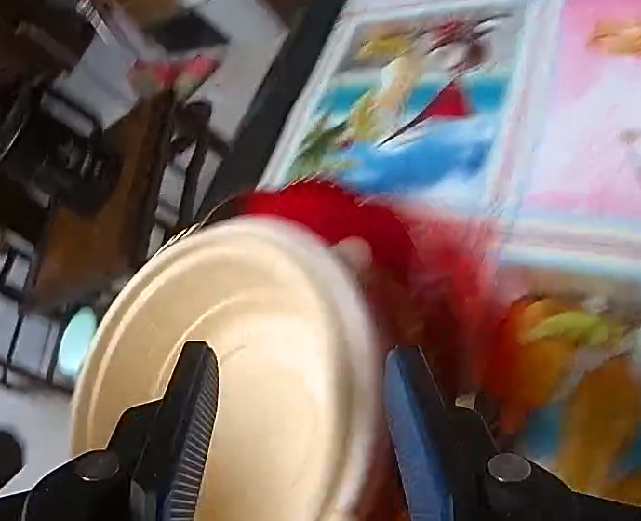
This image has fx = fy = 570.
(1) Relative to the camera, is the spot at pixel (106,218) nearer than the spot at pixel (186,94)? Return JSON.
Solution: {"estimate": true}
(2) Estimate depth: the spot at pixel (177,34). Report lengths in cm. Roughly is fine. Return JSON.
Solution: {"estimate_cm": 215}
(3) Between the spot at pixel (330,446) and the spot at pixel (580,401), what's closest to the camera? Return JSON.
Solution: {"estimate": "spot at pixel (330,446)"}
(4) how far away is the spot at pixel (92,139) from the camera in this shot
Report lengths in cm. Roughly is fine. Return JSON.
Solution: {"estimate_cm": 105}
(5) I'm wondering how far the spot at pixel (186,94) is from the spot at pixel (580,401). Report lengths in cm. Roughly is fine. Return JSON.
Solution: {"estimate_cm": 210}
(6) Please tell me the depth of the spot at pixel (33,510) as seen from the camera. Report lengths in cm. Roughly is fine. Return JSON.
Solution: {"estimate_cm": 7}
